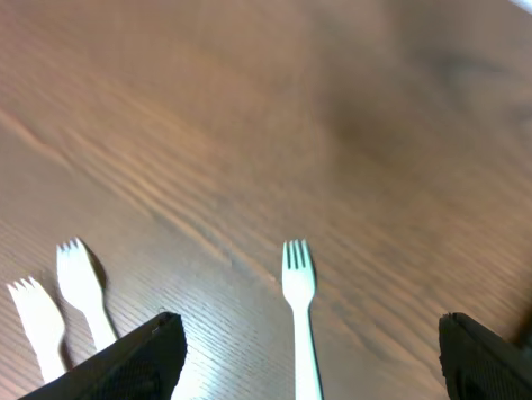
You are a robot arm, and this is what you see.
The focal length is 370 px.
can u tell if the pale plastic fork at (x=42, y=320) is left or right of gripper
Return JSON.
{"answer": "left"}

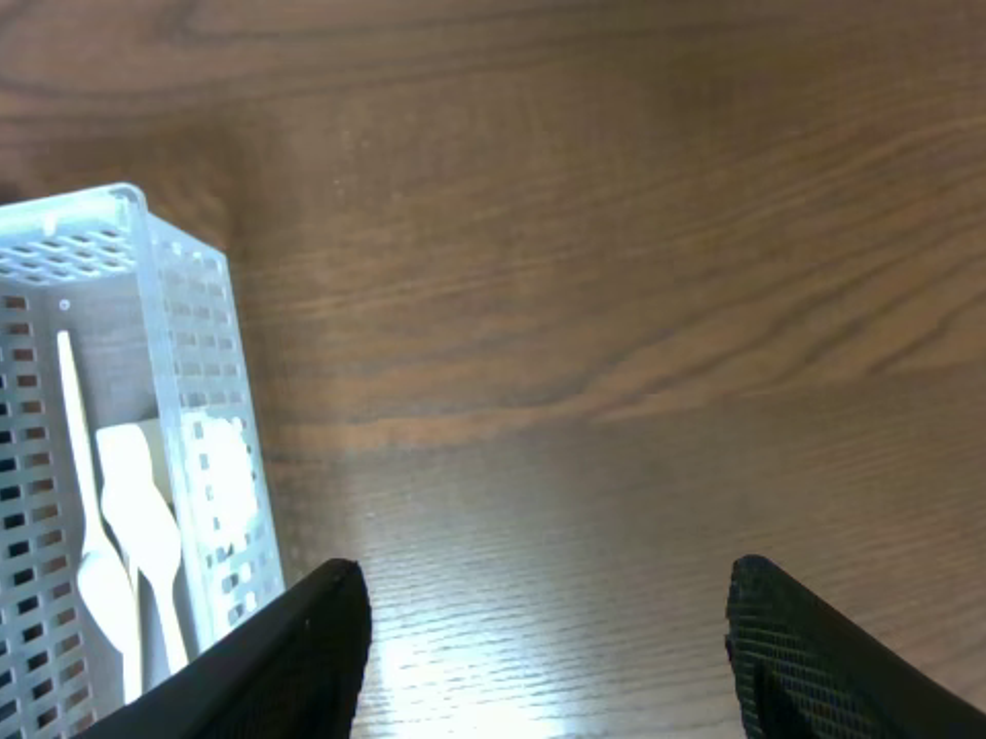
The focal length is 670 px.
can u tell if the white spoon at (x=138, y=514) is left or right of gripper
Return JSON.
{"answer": "left"}

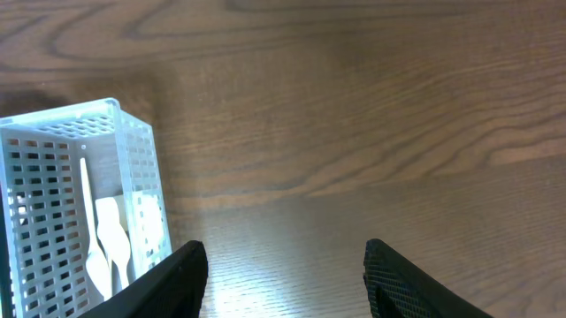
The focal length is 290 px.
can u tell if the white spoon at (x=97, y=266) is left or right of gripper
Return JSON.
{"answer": "left"}

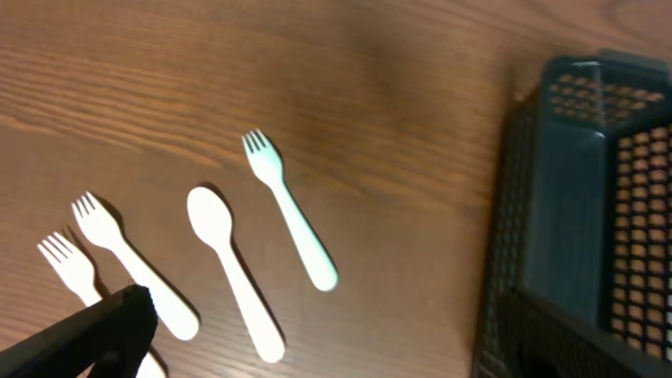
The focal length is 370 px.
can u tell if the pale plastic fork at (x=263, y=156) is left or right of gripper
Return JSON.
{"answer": "left"}

